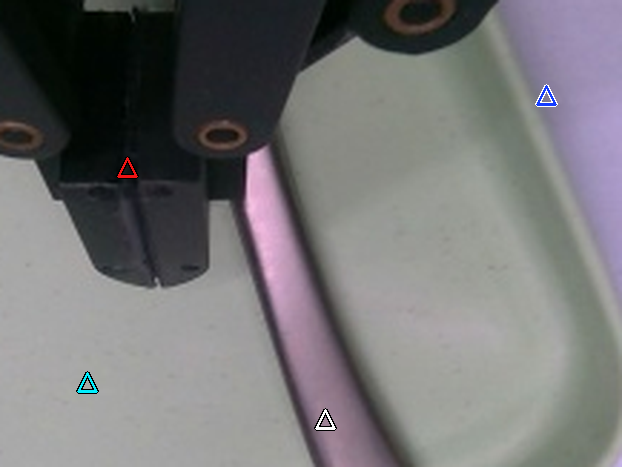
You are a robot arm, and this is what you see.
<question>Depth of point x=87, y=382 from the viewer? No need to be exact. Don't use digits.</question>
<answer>Thirteen centimetres</answer>
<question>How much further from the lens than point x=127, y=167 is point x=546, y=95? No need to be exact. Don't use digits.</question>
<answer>Four centimetres</answer>
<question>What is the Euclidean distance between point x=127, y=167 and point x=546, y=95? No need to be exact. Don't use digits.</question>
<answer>Seven centimetres</answer>
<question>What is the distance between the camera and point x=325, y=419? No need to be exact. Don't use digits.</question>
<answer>Thirteen centimetres</answer>
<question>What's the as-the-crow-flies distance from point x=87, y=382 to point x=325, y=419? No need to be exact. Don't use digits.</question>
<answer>Five centimetres</answer>
